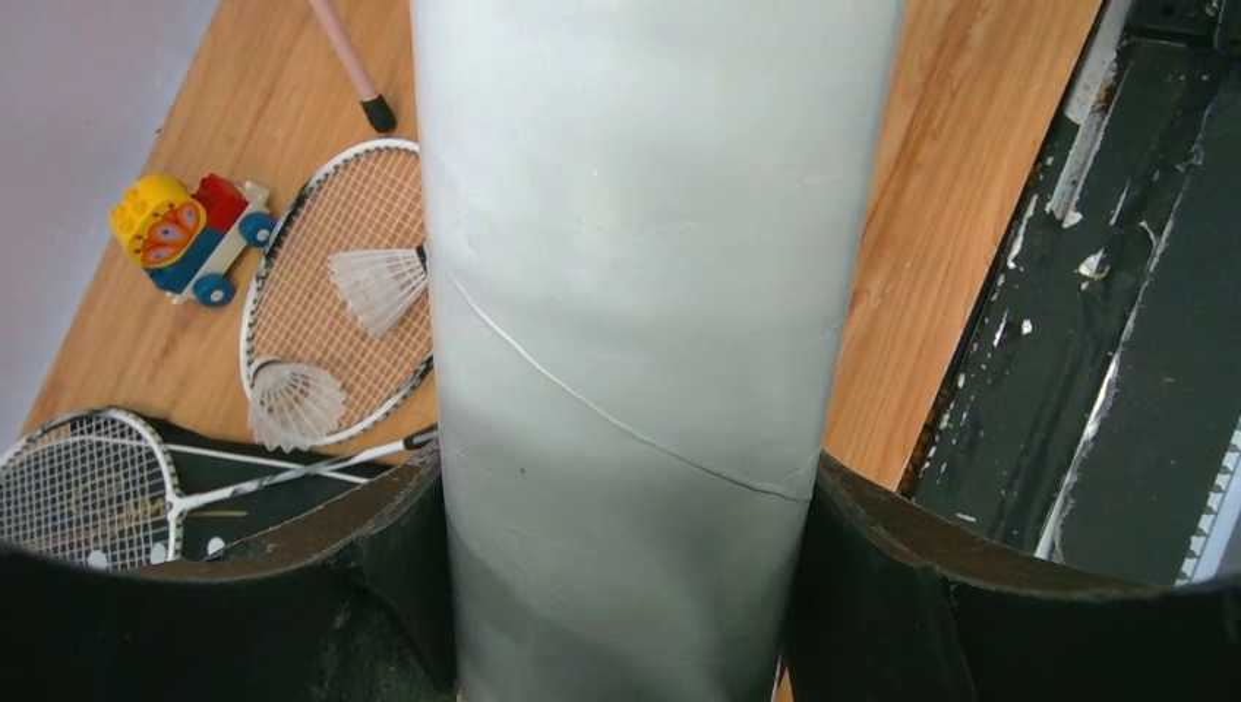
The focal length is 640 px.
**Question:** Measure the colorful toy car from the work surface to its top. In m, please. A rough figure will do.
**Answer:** Approximately 0.09 m.

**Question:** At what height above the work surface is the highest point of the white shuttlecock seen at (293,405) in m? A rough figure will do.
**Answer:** Approximately 0.05 m.

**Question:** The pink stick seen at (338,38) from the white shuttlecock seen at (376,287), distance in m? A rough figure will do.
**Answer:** Approximately 0.19 m.

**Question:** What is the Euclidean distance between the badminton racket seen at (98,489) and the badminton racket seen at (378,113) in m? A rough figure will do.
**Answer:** Approximately 0.38 m.

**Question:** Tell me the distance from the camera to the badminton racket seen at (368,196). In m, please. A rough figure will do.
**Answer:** Approximately 0.49 m.

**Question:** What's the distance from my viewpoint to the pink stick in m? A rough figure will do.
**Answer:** Approximately 0.44 m.

